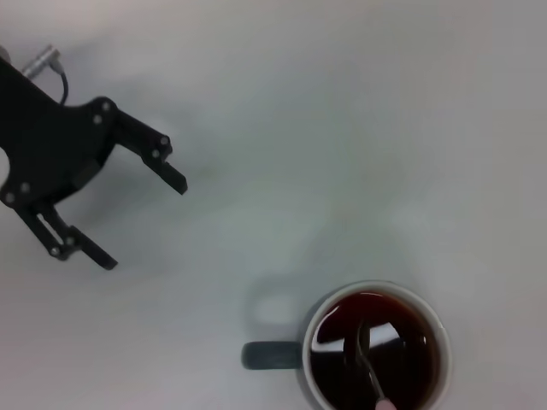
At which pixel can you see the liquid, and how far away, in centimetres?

(410,363), 32.6 centimetres

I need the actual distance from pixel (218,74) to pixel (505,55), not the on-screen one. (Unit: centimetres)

Around 23.3 centimetres.

